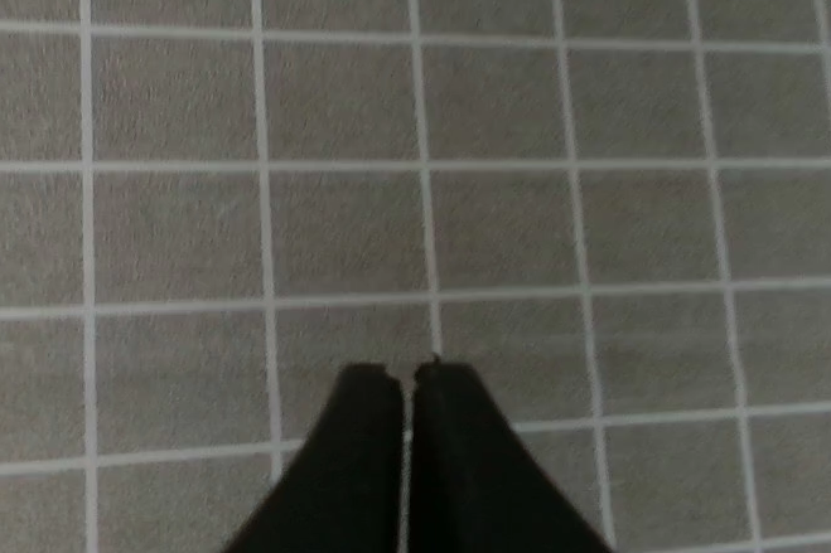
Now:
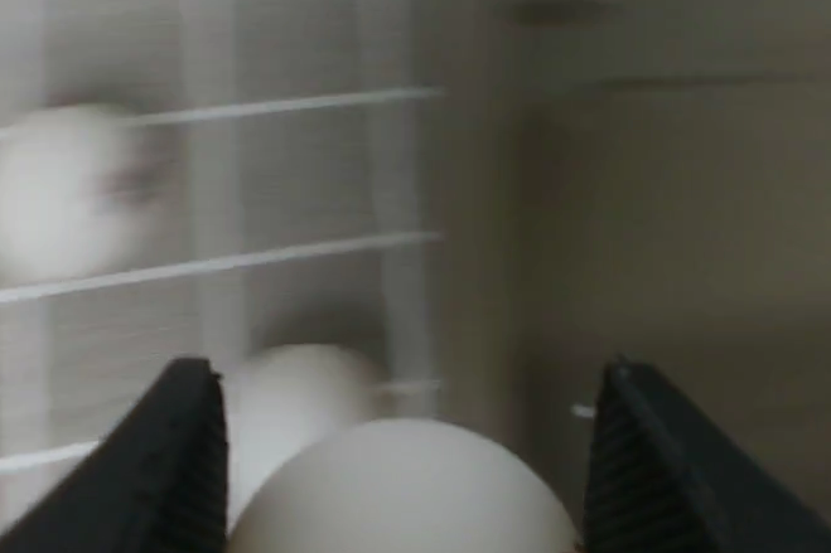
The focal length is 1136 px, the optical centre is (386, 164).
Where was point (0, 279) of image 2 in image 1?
out of view
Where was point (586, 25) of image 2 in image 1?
out of view
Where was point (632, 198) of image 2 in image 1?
out of view
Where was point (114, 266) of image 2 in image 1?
out of view
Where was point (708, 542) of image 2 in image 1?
on the gripper
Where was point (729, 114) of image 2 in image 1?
out of view
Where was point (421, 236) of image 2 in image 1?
out of view
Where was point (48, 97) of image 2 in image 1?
out of view
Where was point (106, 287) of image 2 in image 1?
out of view
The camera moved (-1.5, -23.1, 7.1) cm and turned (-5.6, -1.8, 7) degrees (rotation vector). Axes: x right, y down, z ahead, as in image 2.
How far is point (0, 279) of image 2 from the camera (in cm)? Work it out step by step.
In image 1: out of view, so can't triangulate
Depth: about 27.1 cm
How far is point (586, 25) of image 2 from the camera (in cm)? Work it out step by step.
In image 1: out of view, so can't triangulate
Depth: about 31.6 cm
